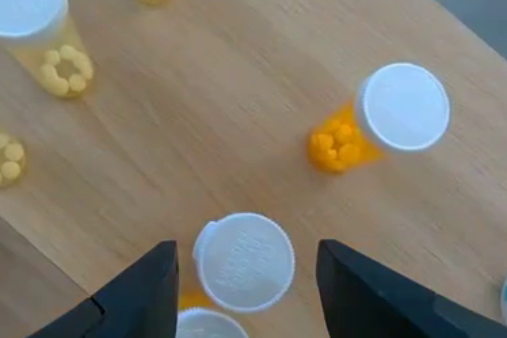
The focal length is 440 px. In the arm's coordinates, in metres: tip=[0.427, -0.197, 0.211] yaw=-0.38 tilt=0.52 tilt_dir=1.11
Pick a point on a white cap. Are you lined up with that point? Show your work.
White cap: pixel (243, 261)
Spot straight below the gripper: (252, 256)
Error right in the image ≈ -0.002 m
Error up in the image ≈ -0.001 m
Image right, in the arm's axes = (cos(yaw), sin(yaw)) = (cos(-0.38), sin(-0.38)) = (0.929, -0.371)
Image up, in the arm's axes = (-sin(yaw), cos(yaw)) = (0.371, 0.929)
Move = error right · image right + error up · image up = -0.002 · (0.929, -0.371) + (-0.001) · (0.371, 0.929) = (-0.002, 0.000) m
New position = tip + move = (0.427, -0.197) + (-0.002, 0.000) = (0.425, -0.197) m
Length of the move = √((-0.002)² + 0.000²) = 0.002 m
Lined up (within 0.02 m)? 0.002 < 0.02, so yes
